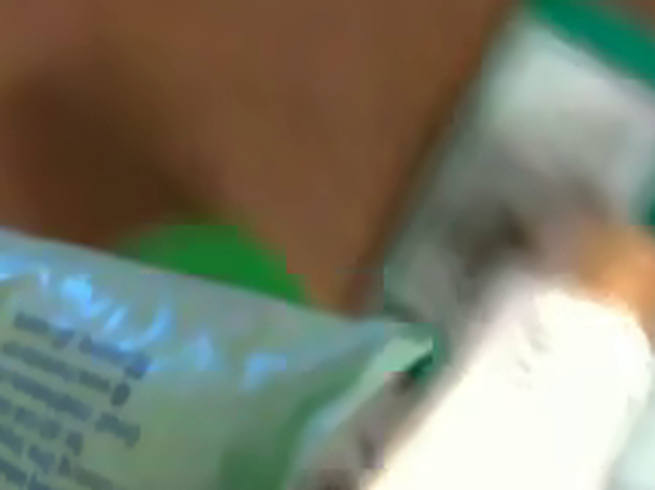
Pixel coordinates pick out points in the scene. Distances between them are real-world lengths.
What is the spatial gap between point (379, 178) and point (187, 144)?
0.234 feet

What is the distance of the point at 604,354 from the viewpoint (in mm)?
325

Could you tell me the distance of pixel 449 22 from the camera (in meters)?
0.39

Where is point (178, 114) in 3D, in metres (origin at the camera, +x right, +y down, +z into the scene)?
(-0.055, -0.049, 0.365)

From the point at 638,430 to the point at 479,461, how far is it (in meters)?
0.07

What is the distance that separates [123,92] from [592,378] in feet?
0.60

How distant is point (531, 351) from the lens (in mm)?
325

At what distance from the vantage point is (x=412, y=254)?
0.37 m

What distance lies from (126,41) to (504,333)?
167mm

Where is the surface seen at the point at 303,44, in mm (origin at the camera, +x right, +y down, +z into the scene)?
(-10, -75, 375)

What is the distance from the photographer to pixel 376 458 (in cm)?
32.5

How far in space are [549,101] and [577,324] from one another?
0.09 m

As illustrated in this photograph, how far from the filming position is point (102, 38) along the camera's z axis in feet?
1.19

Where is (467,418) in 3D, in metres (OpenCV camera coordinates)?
(0.041, 0.054, 0.326)

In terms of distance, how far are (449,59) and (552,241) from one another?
0.282 ft

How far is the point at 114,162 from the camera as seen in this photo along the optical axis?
1.181ft

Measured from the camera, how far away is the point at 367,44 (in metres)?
0.38

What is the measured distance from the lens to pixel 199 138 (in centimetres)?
36.6
